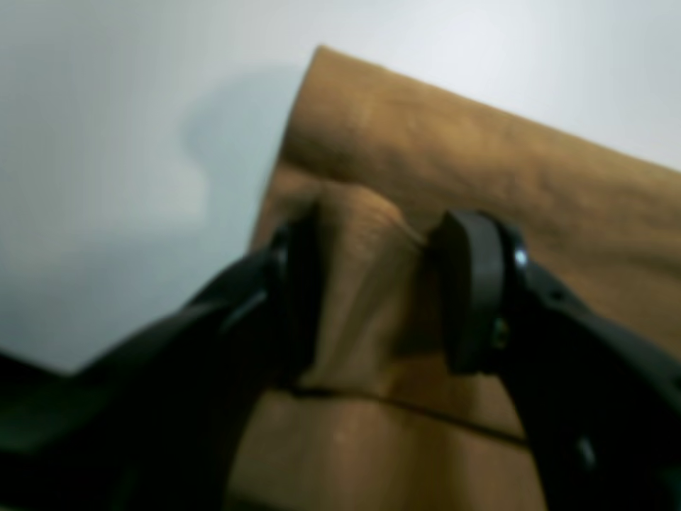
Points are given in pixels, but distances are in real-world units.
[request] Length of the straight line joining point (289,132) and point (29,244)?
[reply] around 91 mm
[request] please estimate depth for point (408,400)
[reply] around 115 mm
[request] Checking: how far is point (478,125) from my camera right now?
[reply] around 117 mm
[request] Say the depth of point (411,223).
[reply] around 116 mm
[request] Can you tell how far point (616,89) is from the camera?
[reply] around 123 mm
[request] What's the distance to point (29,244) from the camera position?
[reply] around 135 mm
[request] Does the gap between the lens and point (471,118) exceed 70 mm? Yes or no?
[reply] yes
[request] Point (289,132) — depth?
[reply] around 123 mm
